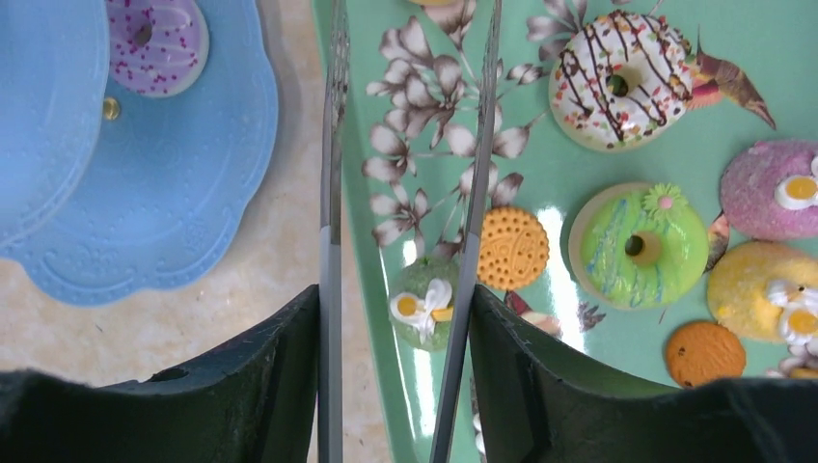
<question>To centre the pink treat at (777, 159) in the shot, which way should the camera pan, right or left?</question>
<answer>Right.</answer>
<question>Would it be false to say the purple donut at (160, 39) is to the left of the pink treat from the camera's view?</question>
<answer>No.</answer>
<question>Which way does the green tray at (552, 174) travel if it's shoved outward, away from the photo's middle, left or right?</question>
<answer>Right.</answer>
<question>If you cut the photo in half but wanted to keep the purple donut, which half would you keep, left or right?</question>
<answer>Left.</answer>
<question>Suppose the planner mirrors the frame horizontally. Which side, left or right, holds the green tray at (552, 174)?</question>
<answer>Left.</answer>
